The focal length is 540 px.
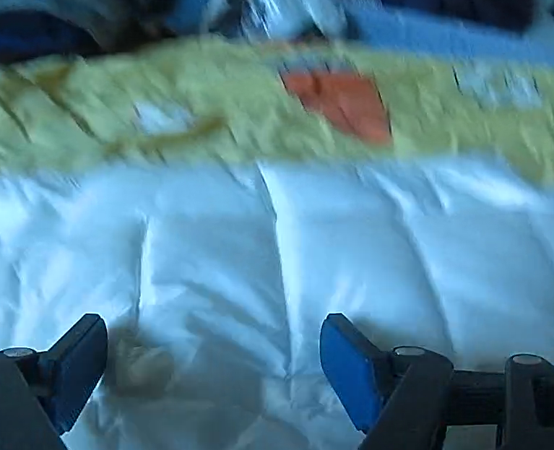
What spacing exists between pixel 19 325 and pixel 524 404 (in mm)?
175

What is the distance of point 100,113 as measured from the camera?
39.7 centimetres

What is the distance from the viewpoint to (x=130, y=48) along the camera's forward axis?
0.533m

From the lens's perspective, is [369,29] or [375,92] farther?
[369,29]

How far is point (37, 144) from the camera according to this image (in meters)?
0.358

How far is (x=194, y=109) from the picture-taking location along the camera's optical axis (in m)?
0.408

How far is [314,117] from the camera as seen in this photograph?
0.402 meters

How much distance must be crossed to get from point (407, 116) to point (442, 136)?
0.134ft

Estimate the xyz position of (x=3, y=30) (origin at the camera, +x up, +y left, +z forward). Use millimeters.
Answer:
(182, 255, 440)

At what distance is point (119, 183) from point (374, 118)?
0.742ft

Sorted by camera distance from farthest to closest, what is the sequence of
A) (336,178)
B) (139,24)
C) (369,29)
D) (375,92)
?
(369,29), (139,24), (375,92), (336,178)

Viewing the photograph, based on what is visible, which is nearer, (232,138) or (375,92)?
(232,138)

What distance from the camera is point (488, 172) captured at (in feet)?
0.867

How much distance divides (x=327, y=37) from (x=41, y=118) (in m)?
0.384

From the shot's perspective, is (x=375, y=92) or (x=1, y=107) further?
(x=375, y=92)

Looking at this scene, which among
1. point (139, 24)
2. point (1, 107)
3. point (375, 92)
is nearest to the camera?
point (1, 107)

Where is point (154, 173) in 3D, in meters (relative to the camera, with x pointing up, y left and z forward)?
(0.024, 0.058, 0.252)

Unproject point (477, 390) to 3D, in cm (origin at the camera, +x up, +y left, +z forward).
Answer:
(-3.1, -3.8, 9.3)

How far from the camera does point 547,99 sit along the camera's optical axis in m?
0.473

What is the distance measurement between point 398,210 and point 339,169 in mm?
38

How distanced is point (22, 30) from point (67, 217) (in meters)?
0.307

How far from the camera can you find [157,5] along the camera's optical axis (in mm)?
707

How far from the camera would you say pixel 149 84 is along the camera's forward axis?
0.444 metres
